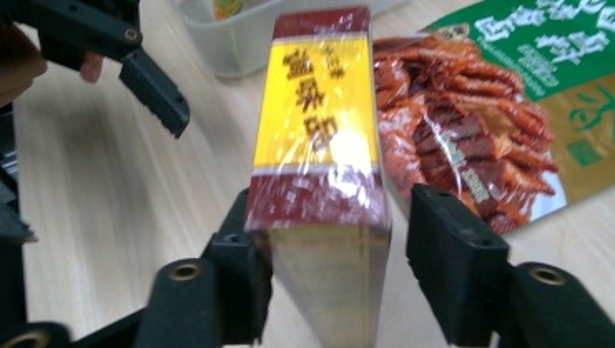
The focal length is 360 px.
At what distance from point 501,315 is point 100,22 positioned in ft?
0.597

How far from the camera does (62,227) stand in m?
0.205

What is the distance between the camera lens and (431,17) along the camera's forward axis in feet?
0.900

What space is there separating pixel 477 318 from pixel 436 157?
5.24 inches

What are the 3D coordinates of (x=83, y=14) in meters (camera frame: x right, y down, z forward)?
(-0.096, -0.068, 0.155)

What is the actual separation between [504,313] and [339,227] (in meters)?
0.036

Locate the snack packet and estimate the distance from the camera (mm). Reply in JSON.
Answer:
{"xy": [537, 109], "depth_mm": 204}

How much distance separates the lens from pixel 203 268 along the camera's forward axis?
0.068 metres

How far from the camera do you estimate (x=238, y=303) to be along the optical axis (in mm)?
74

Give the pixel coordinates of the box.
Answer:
[316,175]

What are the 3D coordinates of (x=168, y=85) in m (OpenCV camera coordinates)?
(-0.067, -0.042, 0.174)

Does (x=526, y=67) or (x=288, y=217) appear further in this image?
(x=526, y=67)

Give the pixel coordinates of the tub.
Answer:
(268,22)

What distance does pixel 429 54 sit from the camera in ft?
0.778

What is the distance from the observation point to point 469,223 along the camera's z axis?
77mm

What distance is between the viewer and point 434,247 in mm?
83

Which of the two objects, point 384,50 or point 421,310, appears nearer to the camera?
point 421,310

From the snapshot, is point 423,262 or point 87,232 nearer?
point 423,262

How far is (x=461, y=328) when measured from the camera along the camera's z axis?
74 millimetres

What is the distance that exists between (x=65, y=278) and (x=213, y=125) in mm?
120
